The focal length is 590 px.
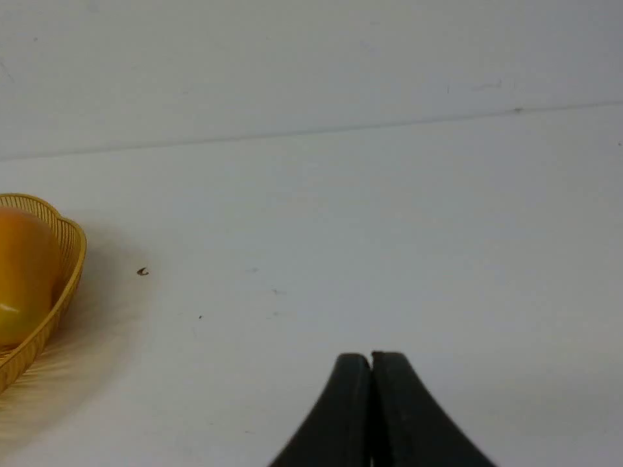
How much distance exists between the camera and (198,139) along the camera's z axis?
0.597 meters

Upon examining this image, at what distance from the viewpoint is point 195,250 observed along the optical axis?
440mm

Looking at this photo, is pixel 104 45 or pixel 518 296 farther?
pixel 104 45

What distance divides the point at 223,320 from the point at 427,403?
0.293m

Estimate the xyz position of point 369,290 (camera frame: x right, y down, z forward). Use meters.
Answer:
(0.037, 0.037, 0.377)

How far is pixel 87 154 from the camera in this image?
602mm

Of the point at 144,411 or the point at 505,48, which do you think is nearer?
the point at 144,411

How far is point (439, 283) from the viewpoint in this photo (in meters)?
0.374

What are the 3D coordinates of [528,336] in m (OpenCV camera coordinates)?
(0.123, 0.059, 0.327)

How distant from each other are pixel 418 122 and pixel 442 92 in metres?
0.036

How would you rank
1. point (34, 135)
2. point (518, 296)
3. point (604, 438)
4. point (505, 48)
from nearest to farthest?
point (604, 438) → point (518, 296) → point (505, 48) → point (34, 135)

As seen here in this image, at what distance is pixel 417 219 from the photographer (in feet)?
1.431

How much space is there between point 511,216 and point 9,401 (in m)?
0.343

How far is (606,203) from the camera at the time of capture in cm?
42.2

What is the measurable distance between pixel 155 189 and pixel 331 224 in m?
0.175

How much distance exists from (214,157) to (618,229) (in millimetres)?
354

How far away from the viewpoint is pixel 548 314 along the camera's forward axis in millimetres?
340

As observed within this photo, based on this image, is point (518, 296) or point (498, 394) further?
point (518, 296)

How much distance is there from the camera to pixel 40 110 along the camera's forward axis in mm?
585

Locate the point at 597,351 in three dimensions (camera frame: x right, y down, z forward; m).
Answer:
(0.156, 0.065, 0.312)

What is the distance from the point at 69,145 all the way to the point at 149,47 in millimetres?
141

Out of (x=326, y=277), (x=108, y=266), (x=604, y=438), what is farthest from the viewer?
(x=108, y=266)

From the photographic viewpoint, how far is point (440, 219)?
0.432 meters
